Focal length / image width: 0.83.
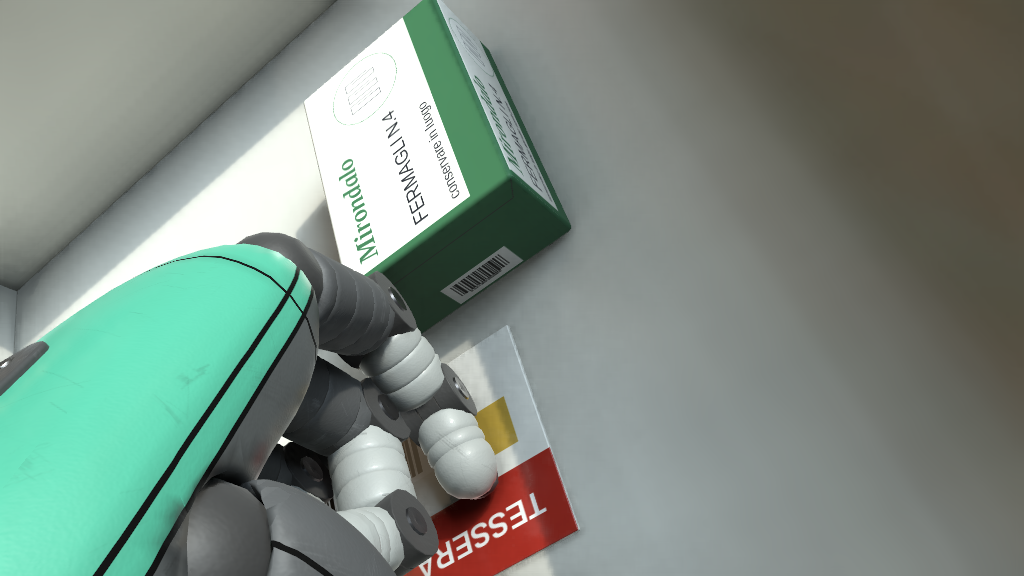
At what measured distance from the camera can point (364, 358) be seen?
0.604 feet

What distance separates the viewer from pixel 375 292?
0.17 m

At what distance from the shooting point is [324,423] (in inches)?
6.67

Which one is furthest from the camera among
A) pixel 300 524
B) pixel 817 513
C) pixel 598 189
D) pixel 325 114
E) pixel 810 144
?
pixel 325 114

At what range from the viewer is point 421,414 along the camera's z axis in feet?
0.62

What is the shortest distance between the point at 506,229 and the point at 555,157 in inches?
1.23

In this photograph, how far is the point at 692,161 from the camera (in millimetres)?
197

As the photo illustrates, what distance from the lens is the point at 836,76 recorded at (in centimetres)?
18.4

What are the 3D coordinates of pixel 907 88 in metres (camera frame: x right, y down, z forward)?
(0.081, -0.041, 0.174)

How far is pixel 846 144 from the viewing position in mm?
177

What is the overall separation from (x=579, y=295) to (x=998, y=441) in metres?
0.09

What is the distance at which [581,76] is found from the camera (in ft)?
0.75

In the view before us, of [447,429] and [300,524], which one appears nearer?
[300,524]

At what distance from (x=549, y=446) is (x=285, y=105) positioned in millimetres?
178

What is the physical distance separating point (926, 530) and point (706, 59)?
0.12 metres

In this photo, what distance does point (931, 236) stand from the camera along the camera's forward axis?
0.16 m

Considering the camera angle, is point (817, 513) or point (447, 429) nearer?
point (817, 513)

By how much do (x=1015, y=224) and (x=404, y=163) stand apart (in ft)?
0.43

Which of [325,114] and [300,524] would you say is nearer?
[300,524]

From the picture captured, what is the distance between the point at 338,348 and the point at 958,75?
0.13 m

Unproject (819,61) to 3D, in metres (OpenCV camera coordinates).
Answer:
(0.068, -0.050, 0.188)

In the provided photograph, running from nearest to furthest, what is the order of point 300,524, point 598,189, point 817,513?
point 300,524, point 817,513, point 598,189

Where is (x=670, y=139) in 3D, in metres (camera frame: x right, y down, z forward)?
(0.038, -0.035, 0.203)
